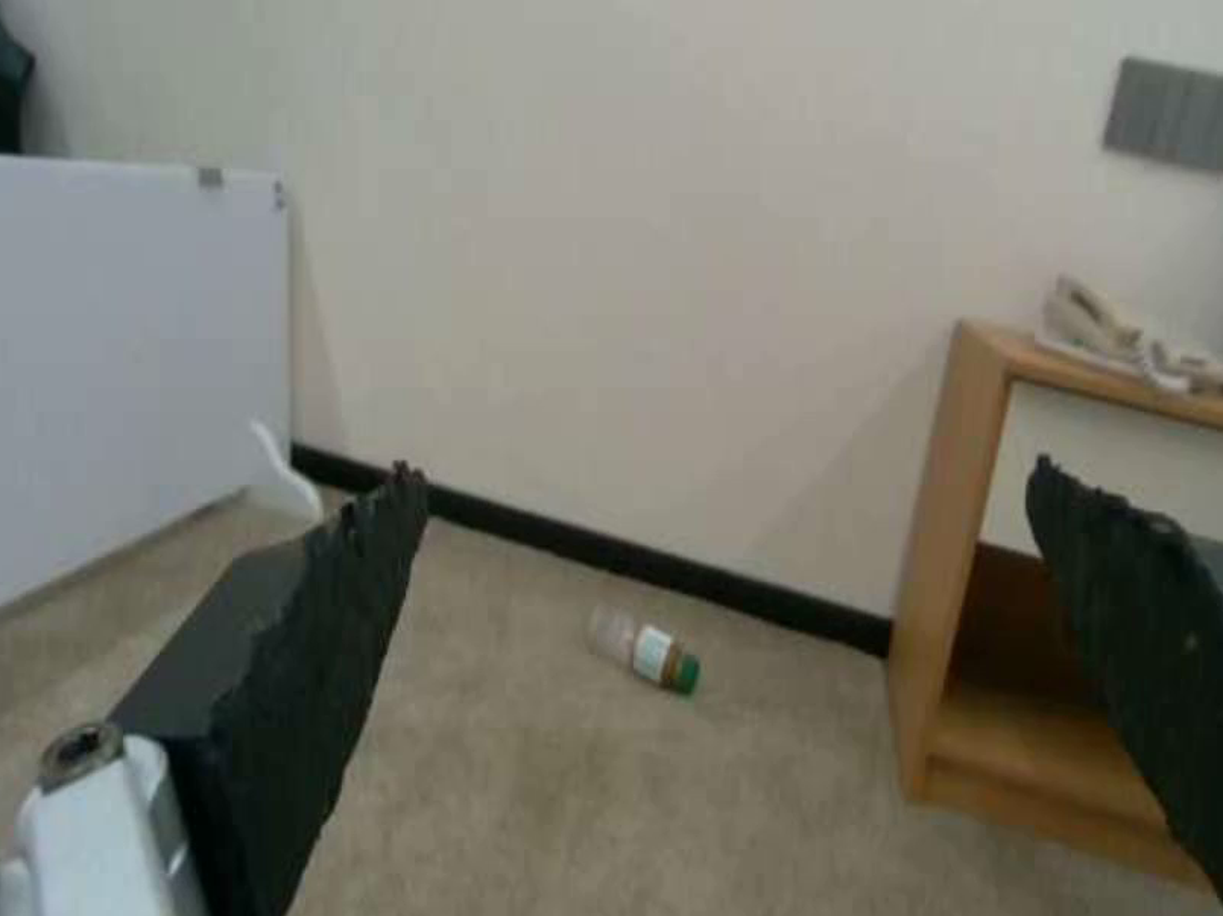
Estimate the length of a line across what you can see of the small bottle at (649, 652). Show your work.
Physical size ≈ 17.2 cm
Opposite edges: (590, 622), (698, 678)
Apparent size = √((698 - 590)² + (678 - 622)²) = 122 px
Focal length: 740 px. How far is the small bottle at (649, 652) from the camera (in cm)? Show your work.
Distance from the camera = focal length × physical size / apparent size = 740 × 17.2 / 122 = 104.3 cm
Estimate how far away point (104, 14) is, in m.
1.223
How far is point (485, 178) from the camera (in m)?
1.172
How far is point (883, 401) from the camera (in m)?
1.144
